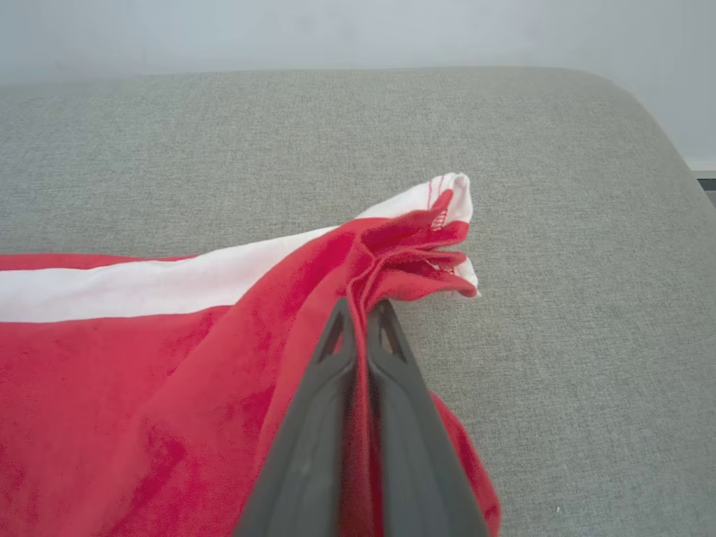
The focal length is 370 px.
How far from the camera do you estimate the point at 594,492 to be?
154mm

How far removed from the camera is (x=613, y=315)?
0.197m

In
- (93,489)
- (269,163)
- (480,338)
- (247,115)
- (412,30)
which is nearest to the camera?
(93,489)

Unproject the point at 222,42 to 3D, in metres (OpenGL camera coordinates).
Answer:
(-0.152, 0.255, -0.431)

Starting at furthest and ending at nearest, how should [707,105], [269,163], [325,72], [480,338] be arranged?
[707,105] > [325,72] > [269,163] > [480,338]

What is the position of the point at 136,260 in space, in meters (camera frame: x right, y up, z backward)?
(-0.119, 0.004, -0.201)

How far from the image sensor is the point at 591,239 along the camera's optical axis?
224 millimetres

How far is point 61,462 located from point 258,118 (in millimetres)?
233

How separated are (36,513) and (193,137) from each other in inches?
8.88

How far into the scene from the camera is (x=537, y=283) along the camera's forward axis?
20.5cm

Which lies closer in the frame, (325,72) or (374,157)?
(374,157)

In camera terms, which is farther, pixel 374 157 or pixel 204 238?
pixel 374 157

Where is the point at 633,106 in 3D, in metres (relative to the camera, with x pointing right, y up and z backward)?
(0.246, 0.146, -0.317)

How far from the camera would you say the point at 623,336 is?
19.1cm

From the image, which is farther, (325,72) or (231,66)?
(231,66)

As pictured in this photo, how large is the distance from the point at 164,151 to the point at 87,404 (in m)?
0.166

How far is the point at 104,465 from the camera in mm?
149

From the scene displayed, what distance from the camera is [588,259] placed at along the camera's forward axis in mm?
216

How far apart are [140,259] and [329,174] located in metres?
0.121

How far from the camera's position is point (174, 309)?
0.611 ft

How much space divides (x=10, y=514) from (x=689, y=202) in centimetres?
42.5

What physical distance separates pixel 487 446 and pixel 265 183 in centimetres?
19.6

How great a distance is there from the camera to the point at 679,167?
27.5 centimetres
